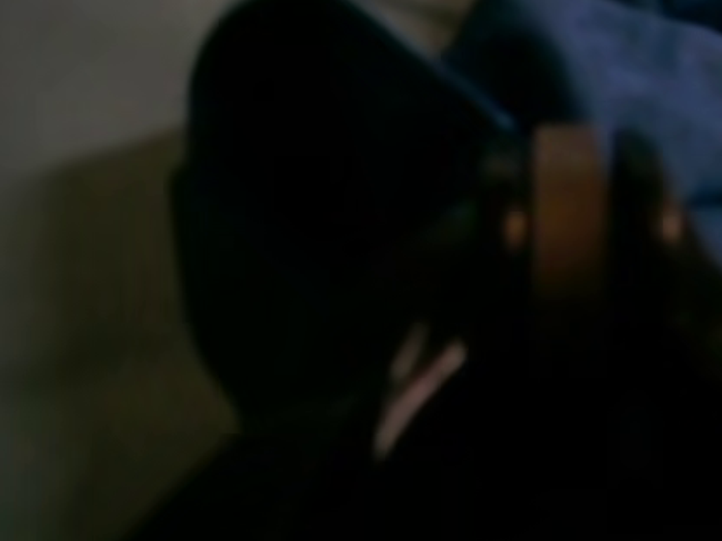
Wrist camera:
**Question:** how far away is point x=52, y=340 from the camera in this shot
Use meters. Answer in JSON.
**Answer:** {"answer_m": 0.159}

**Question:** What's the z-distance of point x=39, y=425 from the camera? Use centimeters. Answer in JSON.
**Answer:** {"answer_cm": 15.5}

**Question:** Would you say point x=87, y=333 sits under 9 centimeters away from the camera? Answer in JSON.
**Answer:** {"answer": false}

